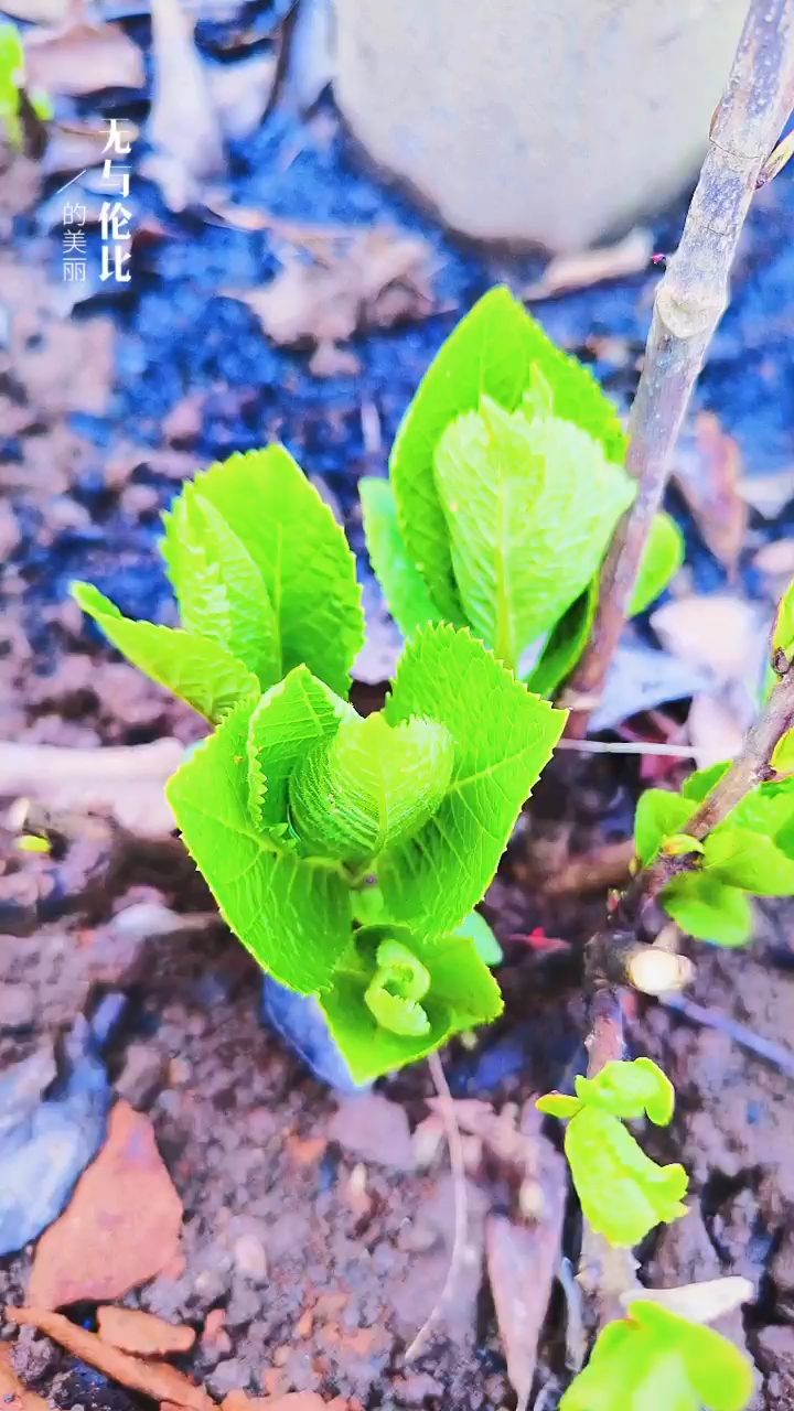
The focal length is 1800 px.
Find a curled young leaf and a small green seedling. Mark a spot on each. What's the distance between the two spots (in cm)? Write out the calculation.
Curled young leaf: pixel (369, 786), depth ~ 29.4 cm
Small green seedling: pixel (328, 774), depth ~ 30.0 cm
Offset across the image ~ 0.7 cm
Depth offset = 30.0 - 29.4 = 0.6 cm
Distance = sqrt(offset across the image**2 + depth offset**2) = sqrt(0.7**2 + 0.6**2) = 0.9 cm
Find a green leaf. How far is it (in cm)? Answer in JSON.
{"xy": [461, 389], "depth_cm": 33.1}
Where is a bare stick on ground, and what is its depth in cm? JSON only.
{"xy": [460, 1207], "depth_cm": 34.6}
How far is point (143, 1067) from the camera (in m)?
0.358
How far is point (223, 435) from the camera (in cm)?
46.3
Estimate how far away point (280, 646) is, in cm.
33.8
